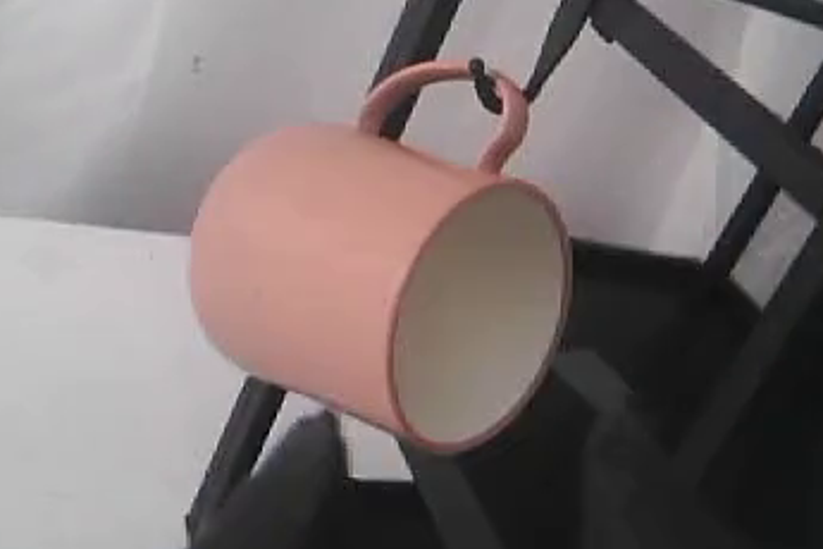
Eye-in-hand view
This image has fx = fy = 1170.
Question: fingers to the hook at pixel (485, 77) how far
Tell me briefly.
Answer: I'd put it at 239mm.

